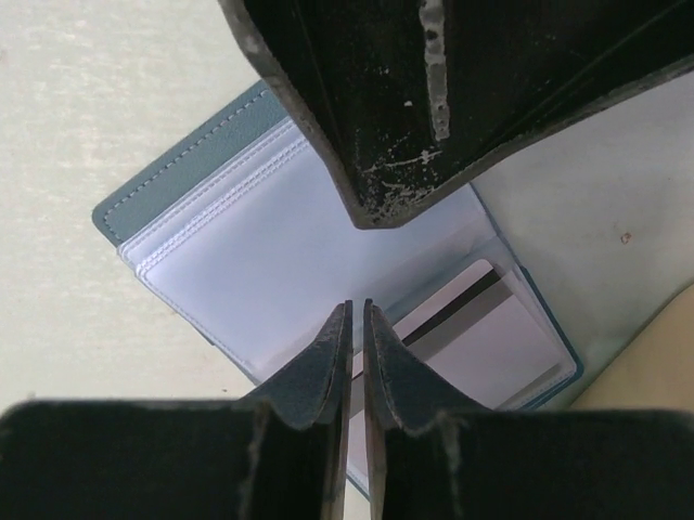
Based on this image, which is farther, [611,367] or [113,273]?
[611,367]

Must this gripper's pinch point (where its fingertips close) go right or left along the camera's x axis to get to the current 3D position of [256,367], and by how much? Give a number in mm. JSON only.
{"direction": "left", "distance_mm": 35}

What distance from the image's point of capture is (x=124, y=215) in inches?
5.73

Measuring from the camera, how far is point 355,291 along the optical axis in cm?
15.7

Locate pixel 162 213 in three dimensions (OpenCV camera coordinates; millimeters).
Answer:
(-55, -14, 141)

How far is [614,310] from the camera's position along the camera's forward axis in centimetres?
17.7

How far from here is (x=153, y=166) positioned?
0.473 ft

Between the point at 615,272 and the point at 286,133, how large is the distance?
0.427 ft

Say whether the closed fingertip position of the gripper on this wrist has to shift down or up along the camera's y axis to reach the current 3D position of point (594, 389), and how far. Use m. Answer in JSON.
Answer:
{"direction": "down", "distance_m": 0.034}

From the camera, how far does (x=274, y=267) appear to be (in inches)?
5.91

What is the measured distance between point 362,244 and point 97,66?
9.2 centimetres

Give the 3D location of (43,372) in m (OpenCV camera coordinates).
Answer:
(-0.106, 0.039, 0.165)

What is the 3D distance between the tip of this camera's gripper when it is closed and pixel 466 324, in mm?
41

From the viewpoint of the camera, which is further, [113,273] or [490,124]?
[113,273]

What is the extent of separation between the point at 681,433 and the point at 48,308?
176 mm

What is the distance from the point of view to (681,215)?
166mm

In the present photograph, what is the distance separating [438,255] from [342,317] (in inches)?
1.75

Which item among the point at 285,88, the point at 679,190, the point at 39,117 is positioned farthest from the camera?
the point at 679,190

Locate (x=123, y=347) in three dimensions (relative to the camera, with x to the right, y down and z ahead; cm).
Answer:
(-7.8, 3.0, 16.4)

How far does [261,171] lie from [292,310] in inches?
1.87

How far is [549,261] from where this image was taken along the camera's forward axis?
6.59 inches

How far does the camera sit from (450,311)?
6.28 inches

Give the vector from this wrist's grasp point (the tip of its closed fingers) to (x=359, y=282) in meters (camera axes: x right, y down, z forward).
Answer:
(0.001, -0.010, 0.006)

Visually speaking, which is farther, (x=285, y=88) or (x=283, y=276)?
(x=283, y=276)

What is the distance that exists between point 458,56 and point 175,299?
4.53 inches

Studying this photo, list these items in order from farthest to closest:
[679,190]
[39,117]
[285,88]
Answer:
[679,190]
[39,117]
[285,88]

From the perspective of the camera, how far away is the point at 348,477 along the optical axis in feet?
0.62
